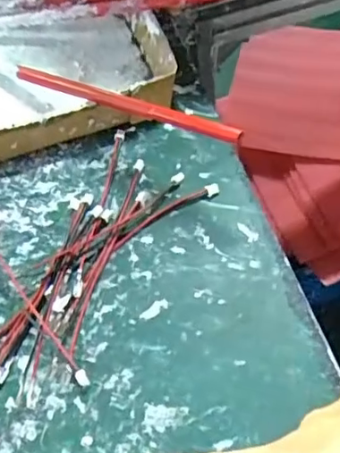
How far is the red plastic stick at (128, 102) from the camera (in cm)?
38.7
